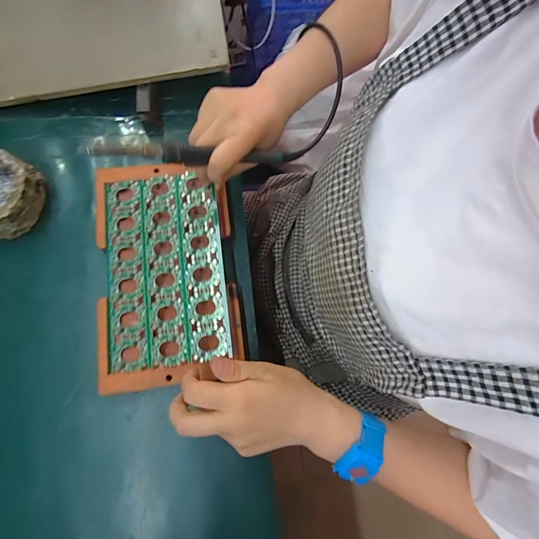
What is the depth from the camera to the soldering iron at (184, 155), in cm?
29.2
